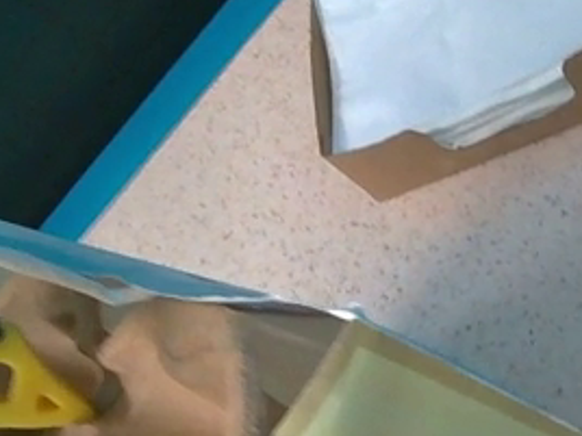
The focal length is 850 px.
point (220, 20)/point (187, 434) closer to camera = point (187, 434)
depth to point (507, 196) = 46.2 cm
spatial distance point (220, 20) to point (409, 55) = 28.0 cm
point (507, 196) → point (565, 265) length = 5.9 cm
